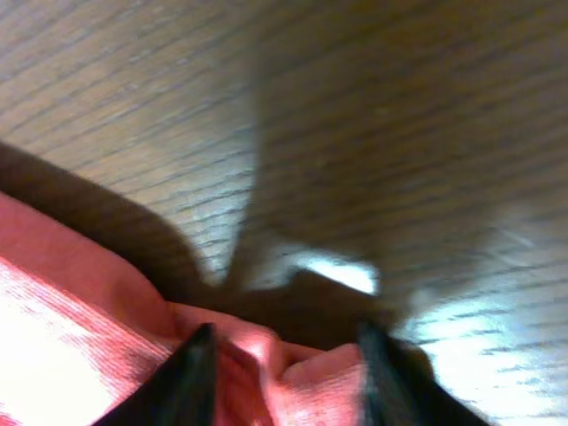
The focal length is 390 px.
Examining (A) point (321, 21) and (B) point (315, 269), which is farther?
(B) point (315, 269)

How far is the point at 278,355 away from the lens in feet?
0.306

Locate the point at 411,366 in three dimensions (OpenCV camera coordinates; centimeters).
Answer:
(2.3, 2.8, 7.0)

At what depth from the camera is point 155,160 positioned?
0.090 m

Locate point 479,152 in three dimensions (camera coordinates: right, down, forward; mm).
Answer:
(37, -12, 73)

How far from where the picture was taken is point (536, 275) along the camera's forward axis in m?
0.081

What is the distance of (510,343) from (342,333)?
39 mm

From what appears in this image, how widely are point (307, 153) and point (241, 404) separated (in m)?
0.063

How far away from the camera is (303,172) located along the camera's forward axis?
8.3 cm

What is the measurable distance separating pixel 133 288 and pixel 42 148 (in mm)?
42

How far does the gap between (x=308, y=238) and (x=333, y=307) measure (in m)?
0.020

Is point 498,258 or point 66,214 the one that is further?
point 66,214

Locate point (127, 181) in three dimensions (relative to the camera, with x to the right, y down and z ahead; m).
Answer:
(-0.039, -0.008, 0.094)

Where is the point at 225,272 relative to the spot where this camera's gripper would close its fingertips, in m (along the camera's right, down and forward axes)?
(-0.015, -0.019, 0.005)

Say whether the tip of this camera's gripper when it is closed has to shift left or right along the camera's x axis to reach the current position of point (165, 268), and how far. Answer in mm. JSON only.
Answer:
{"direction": "left", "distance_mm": 32}

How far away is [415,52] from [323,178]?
1.17 inches

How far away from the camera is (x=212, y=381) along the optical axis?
0.279 feet

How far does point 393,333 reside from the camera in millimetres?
95

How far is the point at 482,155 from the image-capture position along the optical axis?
0.073 metres

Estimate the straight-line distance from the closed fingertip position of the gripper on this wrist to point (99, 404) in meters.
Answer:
0.049

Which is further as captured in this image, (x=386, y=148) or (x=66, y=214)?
(x=66, y=214)

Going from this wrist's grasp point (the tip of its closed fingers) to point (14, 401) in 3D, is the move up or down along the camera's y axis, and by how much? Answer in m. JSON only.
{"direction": "down", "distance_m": 0.022}

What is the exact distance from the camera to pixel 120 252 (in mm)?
105

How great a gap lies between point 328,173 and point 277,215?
1.6cm

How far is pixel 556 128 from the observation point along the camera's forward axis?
2.68 inches
